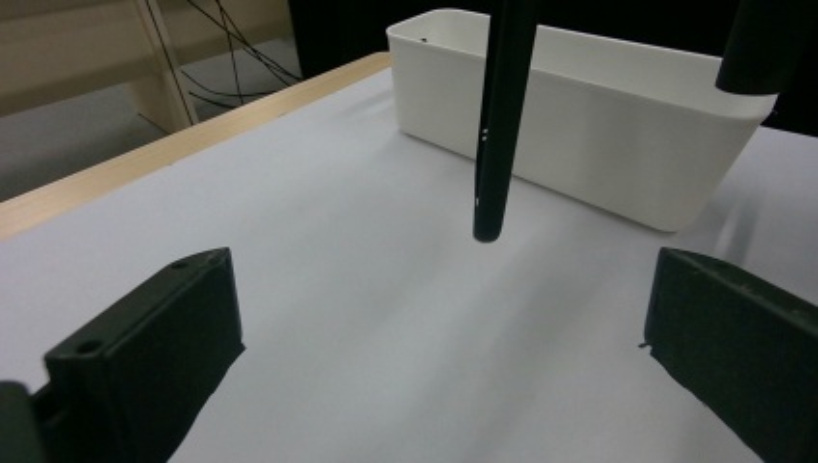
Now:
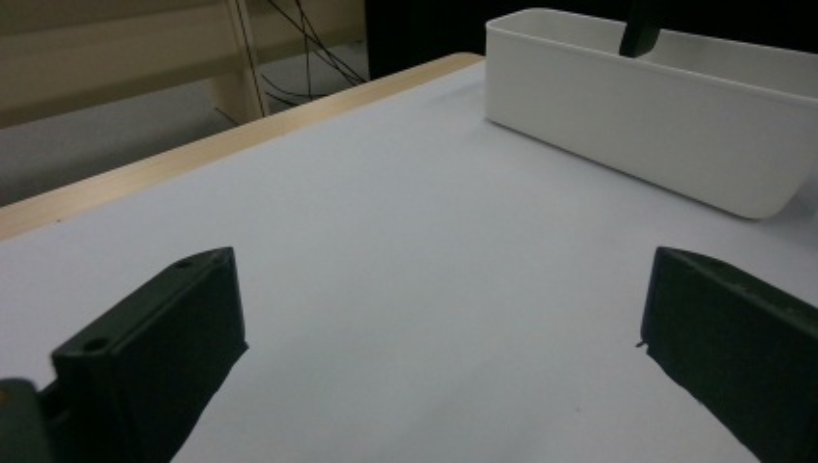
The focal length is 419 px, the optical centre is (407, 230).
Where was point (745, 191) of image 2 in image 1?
[660, 205]
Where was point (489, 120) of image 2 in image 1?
[402, 132]
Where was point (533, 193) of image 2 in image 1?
[447, 217]
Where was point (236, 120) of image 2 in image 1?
[162, 126]
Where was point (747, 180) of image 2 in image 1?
[661, 193]
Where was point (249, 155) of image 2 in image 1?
[128, 192]
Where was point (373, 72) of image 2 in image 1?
[304, 70]
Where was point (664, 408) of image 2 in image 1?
out of view
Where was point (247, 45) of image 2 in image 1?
[163, 45]
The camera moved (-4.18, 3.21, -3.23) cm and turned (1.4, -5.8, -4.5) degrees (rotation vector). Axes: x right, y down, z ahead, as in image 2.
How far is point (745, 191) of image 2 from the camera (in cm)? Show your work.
Same point in image 1: (660, 205)
Lens distortion: small
Without the rotation = (660, 205) rotated by (-1.4, 5.8, 4.5) degrees = (723, 237)
Disparity in y = 237 - 191 = 46 px
Pixels from centre = 237 - 230 = 7 px
Depth = (focal length × move down - pixels from centre × move ahead) / disparity = (419 × 3.21 - 7 × (-3.23)) / 46 = (1344.99 - (-22.61)) / 46 = 1367.6 / 46 = 29.7 cm
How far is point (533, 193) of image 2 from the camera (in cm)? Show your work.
Same point in image 1: (447, 217)
Lens distortion: small
Without the rotation = (447, 217) rotated by (-1.4, 5.8, 4.5) degrees = (491, 232)
Disparity in x = 491 - 533 = -42 px
Pixels from centre = 491 - 407 = 84 px
Depth = (focal length × move right - pixels from centre × move ahead) / disparity = (419 × (-4.18) - 84 × (-3.23)) / (-42) = (-1751.42 - (-271.32)) / (-42) = -1480.1 / (-42) = 35.2 cm
